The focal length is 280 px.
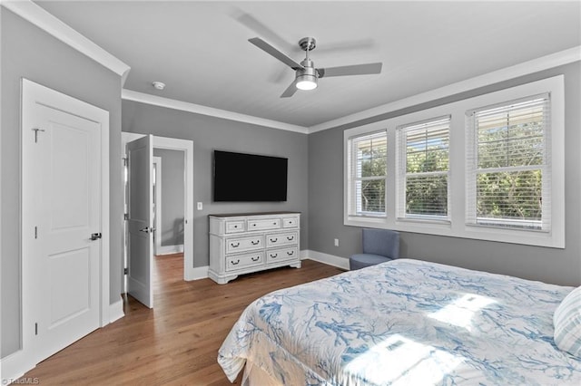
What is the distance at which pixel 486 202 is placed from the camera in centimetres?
323

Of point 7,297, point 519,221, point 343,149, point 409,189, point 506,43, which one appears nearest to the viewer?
point 7,297

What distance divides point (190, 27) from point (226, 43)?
0.34m

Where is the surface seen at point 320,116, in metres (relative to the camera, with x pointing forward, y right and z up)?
(4.80, 0.52, 1.30)

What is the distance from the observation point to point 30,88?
6.79 ft

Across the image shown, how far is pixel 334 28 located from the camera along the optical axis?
2271 mm

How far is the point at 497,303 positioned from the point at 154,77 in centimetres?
371

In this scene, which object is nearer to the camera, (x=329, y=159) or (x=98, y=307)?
(x=98, y=307)

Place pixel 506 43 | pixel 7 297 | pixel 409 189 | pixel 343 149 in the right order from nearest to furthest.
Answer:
pixel 7 297 < pixel 506 43 < pixel 409 189 < pixel 343 149

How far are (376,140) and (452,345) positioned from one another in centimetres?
371

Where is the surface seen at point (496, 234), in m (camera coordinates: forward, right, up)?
(3.07, 2.23, -0.45)

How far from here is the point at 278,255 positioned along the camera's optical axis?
467 centimetres

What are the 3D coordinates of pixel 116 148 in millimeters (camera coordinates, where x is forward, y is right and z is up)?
(2945, -1810, 468)

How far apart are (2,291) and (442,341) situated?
8.80 ft

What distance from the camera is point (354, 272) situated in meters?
2.25

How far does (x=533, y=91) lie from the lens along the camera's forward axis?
2822mm

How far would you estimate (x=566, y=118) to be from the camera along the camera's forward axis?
262cm

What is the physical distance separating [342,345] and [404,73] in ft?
9.67

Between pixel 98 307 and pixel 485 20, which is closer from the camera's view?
pixel 485 20

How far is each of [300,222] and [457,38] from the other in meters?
3.59

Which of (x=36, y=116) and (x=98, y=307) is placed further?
(x=98, y=307)

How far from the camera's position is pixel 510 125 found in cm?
304

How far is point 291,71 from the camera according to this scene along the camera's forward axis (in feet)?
10.00
